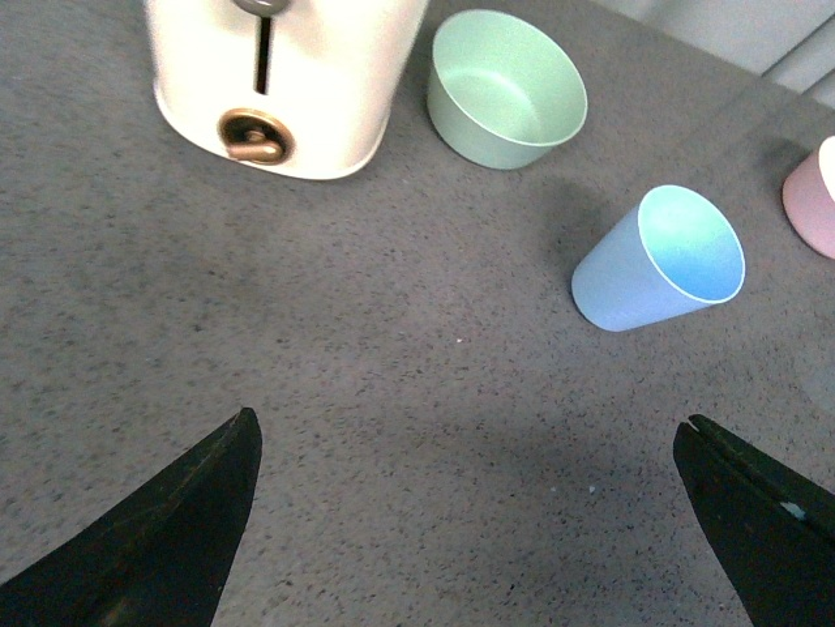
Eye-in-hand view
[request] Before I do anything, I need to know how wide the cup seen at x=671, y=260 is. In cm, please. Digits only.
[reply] 6.7
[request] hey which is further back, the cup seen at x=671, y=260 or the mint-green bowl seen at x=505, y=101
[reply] mint-green bowl
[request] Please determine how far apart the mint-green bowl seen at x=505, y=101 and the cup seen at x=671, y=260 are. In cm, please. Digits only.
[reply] 18.2
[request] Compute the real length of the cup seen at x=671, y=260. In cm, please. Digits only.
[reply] 10.0
